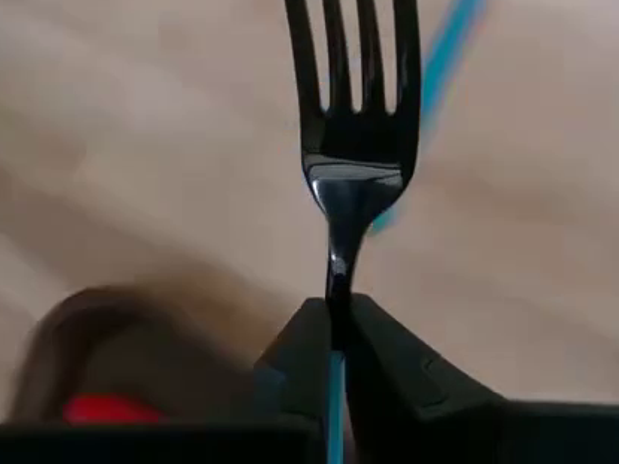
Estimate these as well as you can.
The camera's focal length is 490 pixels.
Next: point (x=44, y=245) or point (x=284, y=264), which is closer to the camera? Point (x=284, y=264)
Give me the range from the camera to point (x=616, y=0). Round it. ~0.15 meters
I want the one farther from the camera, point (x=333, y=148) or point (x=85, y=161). Point (x=85, y=161)
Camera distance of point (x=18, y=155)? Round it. ~0.25 meters
